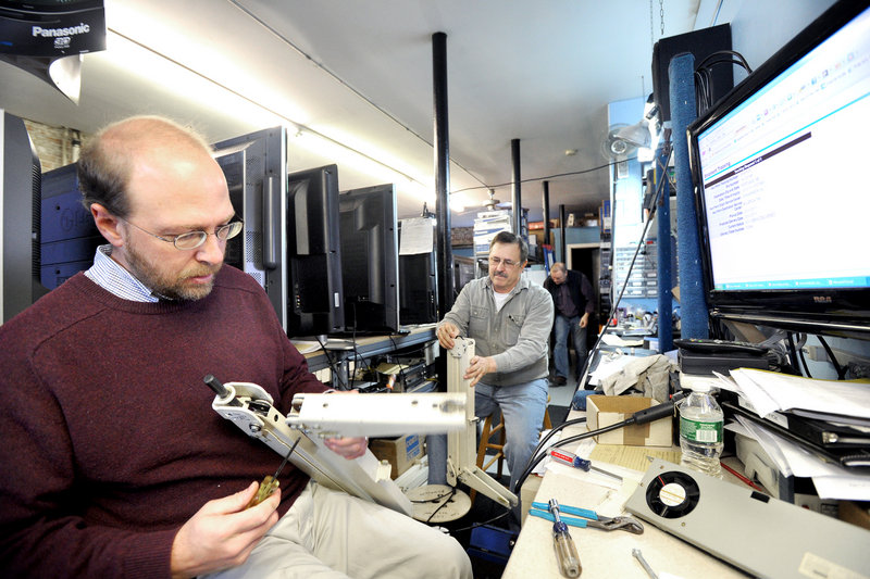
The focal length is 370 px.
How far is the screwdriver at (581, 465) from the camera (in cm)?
81.4
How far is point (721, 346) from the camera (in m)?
0.841
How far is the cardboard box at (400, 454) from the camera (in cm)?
200.2
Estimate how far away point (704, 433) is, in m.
0.714
